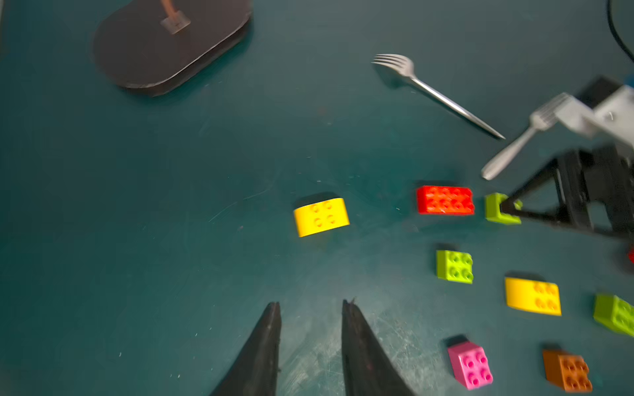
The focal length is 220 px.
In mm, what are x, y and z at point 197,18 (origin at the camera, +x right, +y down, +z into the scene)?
(-155, -217, 296)

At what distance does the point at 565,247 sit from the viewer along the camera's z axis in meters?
0.310

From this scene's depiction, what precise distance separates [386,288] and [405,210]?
0.314ft

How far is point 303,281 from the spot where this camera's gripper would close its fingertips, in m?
0.172

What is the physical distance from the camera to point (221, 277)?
251 millimetres

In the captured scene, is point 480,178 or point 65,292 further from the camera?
point 480,178

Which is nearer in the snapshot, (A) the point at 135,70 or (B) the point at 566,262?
(A) the point at 135,70

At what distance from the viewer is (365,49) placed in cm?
34.5

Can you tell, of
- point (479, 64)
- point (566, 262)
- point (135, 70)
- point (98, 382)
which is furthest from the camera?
point (479, 64)

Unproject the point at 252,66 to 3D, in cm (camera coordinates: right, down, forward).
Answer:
(-8.6, -16.6, 31.4)

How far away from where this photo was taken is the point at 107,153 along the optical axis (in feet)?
0.870

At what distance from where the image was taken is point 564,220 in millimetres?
200

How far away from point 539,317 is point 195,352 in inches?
16.39

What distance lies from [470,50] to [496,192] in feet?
0.748

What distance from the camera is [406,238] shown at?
286 millimetres

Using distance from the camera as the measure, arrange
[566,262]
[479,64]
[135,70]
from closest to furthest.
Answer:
[135,70]
[566,262]
[479,64]

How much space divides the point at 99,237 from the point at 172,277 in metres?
0.091

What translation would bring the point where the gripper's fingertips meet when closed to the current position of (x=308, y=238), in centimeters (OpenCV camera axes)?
(-0.6, 0.4, 17.6)

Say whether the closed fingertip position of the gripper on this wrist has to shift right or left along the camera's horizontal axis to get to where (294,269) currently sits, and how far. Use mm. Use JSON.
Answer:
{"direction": "left", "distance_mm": 22}

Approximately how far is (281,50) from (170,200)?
246 millimetres

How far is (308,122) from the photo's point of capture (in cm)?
30.6

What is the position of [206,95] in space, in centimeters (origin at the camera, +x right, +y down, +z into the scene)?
(-14.3, -12.0, 29.6)

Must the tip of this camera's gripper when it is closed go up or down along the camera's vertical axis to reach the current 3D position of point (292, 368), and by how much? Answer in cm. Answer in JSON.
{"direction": "down", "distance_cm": 12.9}

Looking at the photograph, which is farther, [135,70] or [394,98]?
[394,98]

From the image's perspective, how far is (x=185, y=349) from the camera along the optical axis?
0.232 m

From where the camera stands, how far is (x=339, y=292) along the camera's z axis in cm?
26.2

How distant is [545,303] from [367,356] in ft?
1.104
